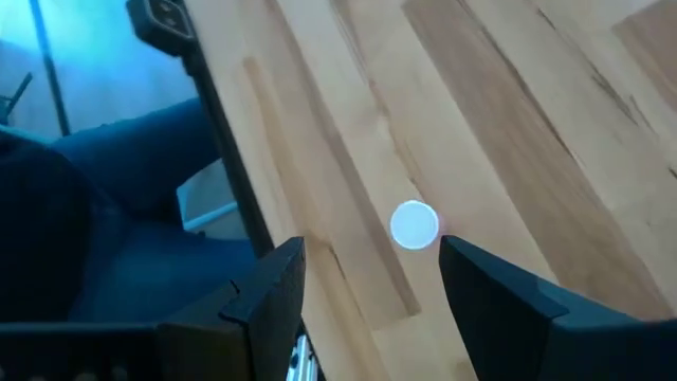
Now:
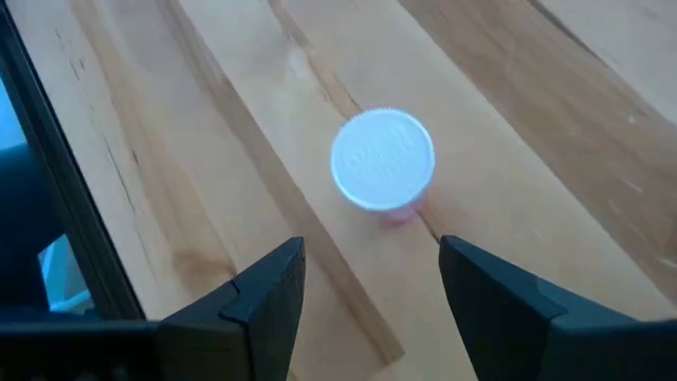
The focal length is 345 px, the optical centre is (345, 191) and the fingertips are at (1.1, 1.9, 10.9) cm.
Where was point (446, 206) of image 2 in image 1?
[458, 231]
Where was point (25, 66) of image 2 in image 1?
[215, 102]
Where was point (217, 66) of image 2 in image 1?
[333, 123]
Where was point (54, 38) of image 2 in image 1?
[232, 84]
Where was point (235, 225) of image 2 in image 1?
[335, 222]
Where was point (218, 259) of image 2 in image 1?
[324, 240]
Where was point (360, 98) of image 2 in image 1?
[419, 160]
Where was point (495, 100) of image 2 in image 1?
[501, 174]
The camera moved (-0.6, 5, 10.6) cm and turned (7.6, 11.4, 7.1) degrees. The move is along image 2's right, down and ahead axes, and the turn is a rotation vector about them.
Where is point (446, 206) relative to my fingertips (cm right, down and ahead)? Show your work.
In image 1: (458, 231)
Lens distortion: small
Without the rotation = (458, 231) rotated by (-7.6, -11.4, -7.1) degrees = (394, 266)
Parallax in y = 266 − 206 = 60 px
Pixels from centre = 266 − 191 = 75 px
Depth = (focal length × move down − pixels from centre × move ahead) / parallax = (345 × 5 − 75 × 10.6) / 60 = (1725 − 795) / 60 = 930 / 60 = 15.5 cm
Right of the camera = (x − centre x) × depth / focal length = (446 − 345) × 15.5 / 345 = 4.5 cm
Down from the camera = (y − centre y) × depth / focal length = (206 − 191) × 15.5 / 345 = 0.7 cm
From the fingertips = (right, down, depth) − fingertips = (4.5, 0.7, 15.5) − (1.1, 1.9, 10.9) = (3.4, -1.2, 4.6) cm
Is that point where the fingertips would close? no
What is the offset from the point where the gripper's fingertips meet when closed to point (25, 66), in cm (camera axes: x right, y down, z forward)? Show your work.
In image 1: (215, 102)
Lens distortion: small
Without the rotation = (215, 102) rotated by (-7.6, -11.4, -7.1) degrees = (125, 165)
Parallax in x = 125 − 25 = 100 px
Pixels from centre = 125 − 345 = -220 px
Depth = (focal length × move right − pixels from centre × move ahead) / parallax = (345 × (-0.6) − (-220) × 10.6) / 100 = (-207 − (-2332)) / 100 = 2125 / 100 = 21.2 cm
Right of the camera ≈ -20.0 cm
Down from the camera ≈ -7.8 cm
From the fingertips = (right, down, depth) − fingertips = (-20.0, -7.8, 21.2) − (1.1, 1.9, 10.9) = (-21.1, -9.7, 10.3) cm
Is that point where the fingertips would close? no
